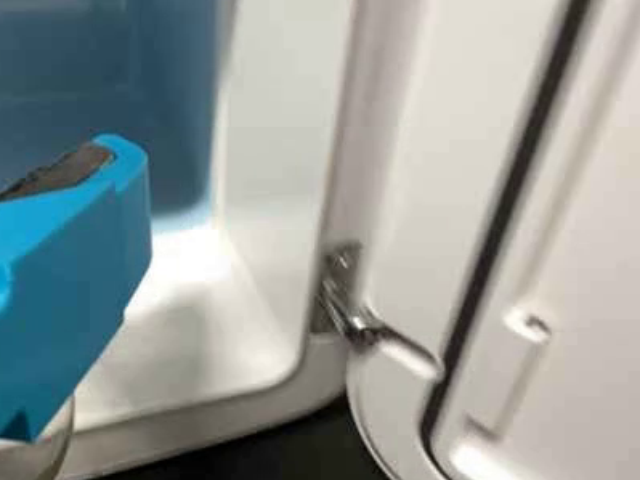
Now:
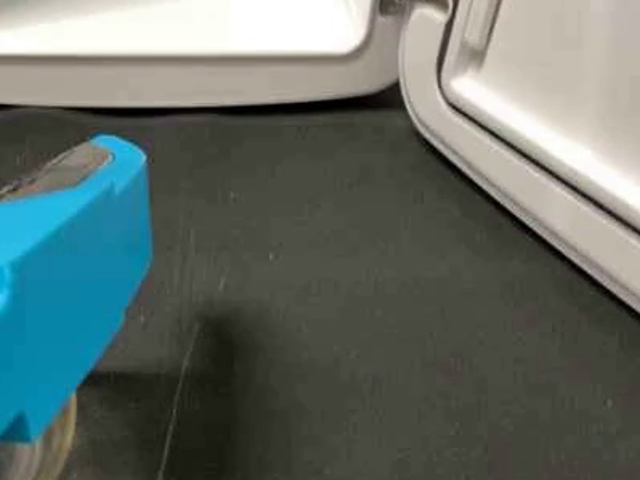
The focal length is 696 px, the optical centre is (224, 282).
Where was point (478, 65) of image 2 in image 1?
[491, 446]
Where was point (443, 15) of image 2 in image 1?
[428, 371]
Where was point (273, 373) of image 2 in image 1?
out of view
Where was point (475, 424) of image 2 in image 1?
out of view
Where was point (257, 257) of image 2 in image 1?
out of view
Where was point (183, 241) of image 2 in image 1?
out of view
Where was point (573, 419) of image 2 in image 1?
out of view
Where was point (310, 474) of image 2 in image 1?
out of view
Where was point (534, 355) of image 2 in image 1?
out of view
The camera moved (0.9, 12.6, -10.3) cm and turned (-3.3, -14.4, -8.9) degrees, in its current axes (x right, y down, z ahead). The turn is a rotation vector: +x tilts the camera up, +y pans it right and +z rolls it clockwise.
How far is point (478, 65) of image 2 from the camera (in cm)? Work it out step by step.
In image 1: (491, 446)
Lens distortion: small
Without the rotation = (491, 446) rotated by (3.3, 14.4, 8.9) degrees = (680, 482)
Parallax in y = 482 − 65 = 417 px
Pixels from centre = 482 − 282 = 200 px
Depth = (focal length × move down − pixels from centre × move ahead) / parallax = (696 × 12.6 − 200 × (-10.3)) / 417 = (8769.6 − (-2060)) / 417 = 10829.6 / 417 = 26.0 cm
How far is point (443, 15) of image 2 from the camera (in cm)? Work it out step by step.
In image 1: (428, 371)
Lens distortion: small
Without the rotation = (428, 371) rotated by (3.3, 14.4, 8.9) degrees = (619, 386)
Parallax in y = 386 − 15 = 371 px
Pixels from centre = 386 − 282 = 104 px
Depth = (focal length × move down − pixels from centre × move ahead) / parallax = (696 × 12.6 − 104 × (-10.3)) / 371 = (8769.6 − (-1071.2)) / 371 = 9840.8 / 371 = 26.5 cm
